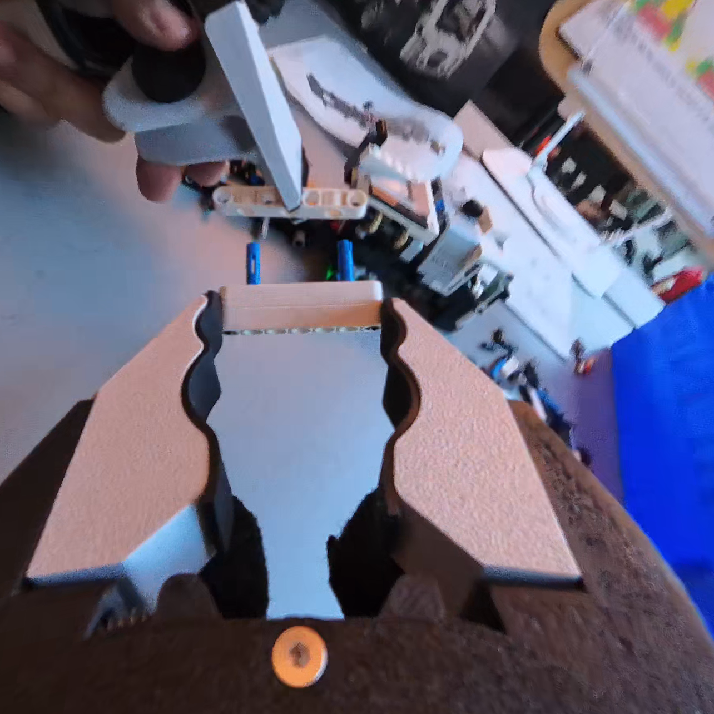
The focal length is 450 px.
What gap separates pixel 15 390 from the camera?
0.145 m

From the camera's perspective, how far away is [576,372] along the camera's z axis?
43.1cm

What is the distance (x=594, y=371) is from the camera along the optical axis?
0.456 meters

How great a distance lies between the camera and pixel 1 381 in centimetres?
14.3

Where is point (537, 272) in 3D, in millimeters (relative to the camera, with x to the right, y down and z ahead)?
(180, -92, 489)

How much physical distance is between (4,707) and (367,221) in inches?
9.59

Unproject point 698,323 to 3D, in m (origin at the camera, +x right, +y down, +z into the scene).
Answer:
(0.287, -0.032, 0.424)

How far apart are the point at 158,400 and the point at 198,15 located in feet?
0.417

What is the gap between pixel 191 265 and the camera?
219 millimetres

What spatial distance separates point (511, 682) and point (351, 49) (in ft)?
1.959

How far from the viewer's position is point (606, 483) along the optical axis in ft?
1.197

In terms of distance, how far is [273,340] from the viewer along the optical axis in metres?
0.229

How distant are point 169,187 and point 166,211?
0.184 feet

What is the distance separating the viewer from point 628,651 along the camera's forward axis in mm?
59

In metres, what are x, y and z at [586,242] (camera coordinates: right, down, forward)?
(0.295, -0.156, 0.631)

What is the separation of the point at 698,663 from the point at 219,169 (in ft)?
0.715

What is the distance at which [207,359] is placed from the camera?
0.101 m
